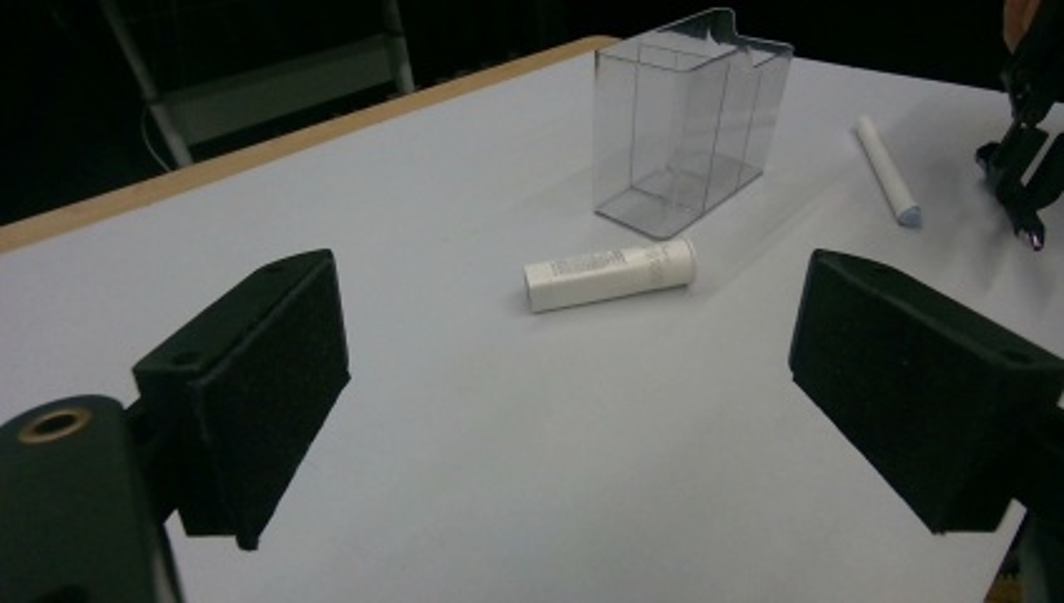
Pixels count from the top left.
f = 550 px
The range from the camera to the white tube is 28 centimeters.
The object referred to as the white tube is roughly 9 centimeters long.
